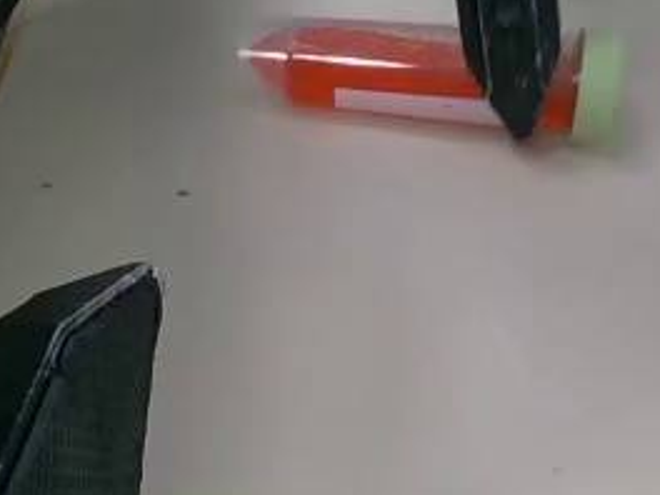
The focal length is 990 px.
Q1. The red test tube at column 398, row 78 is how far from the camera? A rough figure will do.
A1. 0.28 meters.

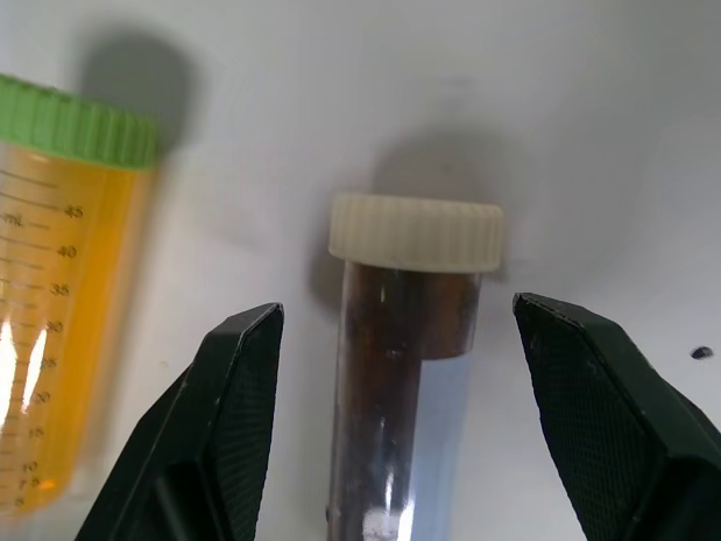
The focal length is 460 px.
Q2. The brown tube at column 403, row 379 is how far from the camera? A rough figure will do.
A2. 0.09 meters.

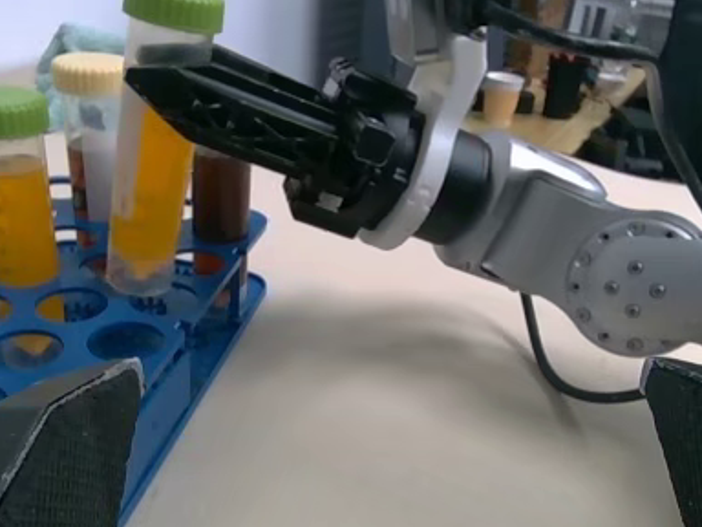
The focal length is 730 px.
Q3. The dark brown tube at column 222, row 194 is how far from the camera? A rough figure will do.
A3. 0.33 meters.

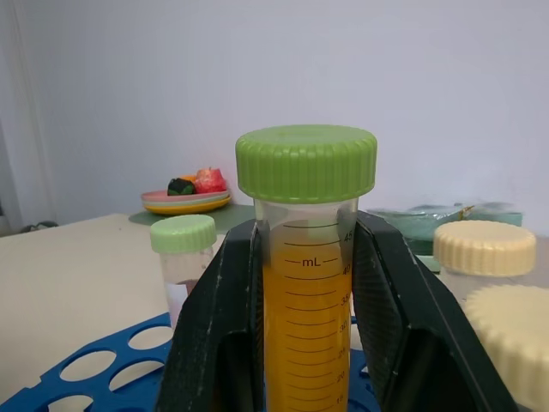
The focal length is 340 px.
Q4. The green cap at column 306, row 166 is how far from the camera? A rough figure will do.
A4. 0.07 meters.

